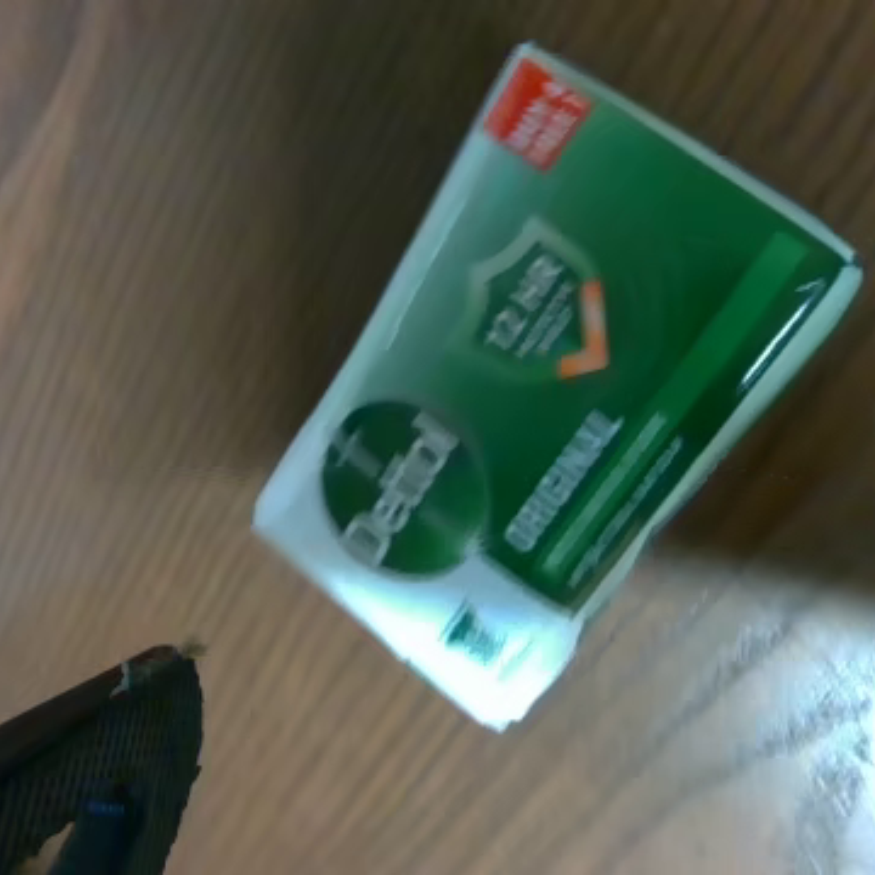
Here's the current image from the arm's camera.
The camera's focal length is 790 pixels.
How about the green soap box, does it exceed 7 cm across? no
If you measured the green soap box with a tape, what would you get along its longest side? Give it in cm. around 8.7 cm
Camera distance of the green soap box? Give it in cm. Looks like 10.7 cm.
